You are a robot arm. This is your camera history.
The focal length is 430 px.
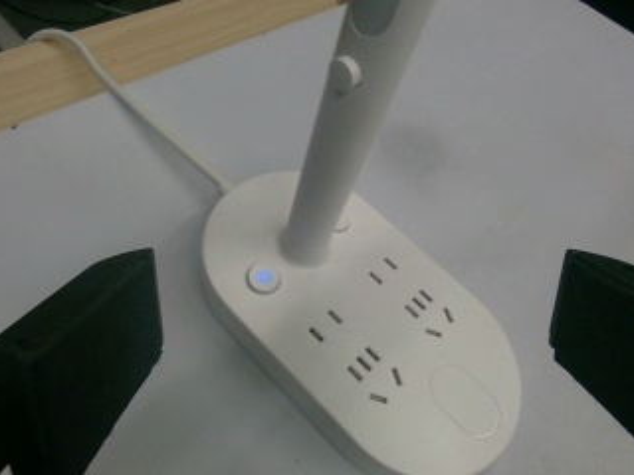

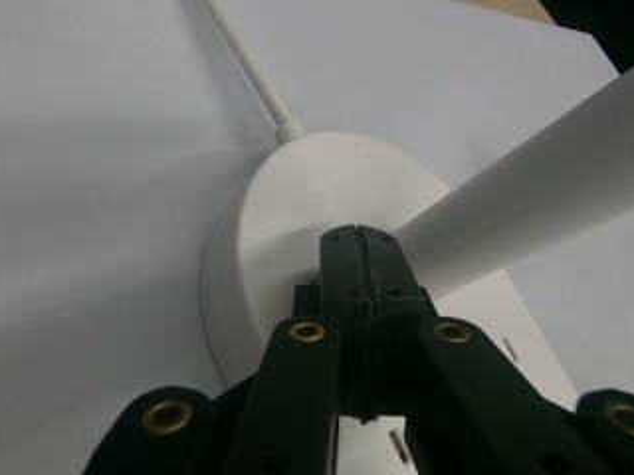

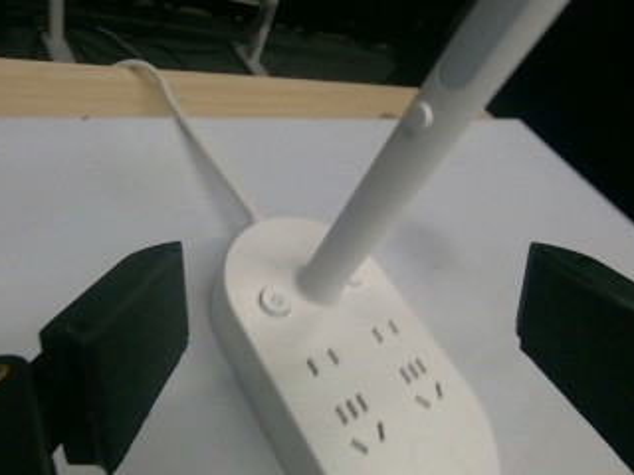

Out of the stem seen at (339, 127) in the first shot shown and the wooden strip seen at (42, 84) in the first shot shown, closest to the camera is the stem.
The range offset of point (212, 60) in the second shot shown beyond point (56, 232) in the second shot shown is 5.6 cm.
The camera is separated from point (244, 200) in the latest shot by 26.7 cm.
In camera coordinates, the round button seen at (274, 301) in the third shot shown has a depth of 20.7 cm.
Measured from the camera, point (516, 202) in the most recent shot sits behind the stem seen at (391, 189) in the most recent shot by 29.3 cm.
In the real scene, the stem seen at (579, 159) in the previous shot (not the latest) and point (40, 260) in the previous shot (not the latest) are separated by 11.9 cm, point to point.
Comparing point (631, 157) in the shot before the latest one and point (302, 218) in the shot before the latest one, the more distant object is point (302, 218) in the shot before the latest one.
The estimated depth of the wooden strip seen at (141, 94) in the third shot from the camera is 35.2 cm.
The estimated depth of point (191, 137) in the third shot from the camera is 30.8 cm.
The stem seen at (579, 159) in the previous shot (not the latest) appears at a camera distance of 7.5 cm.
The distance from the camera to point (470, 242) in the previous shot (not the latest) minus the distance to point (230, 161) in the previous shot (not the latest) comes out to -5.4 cm.
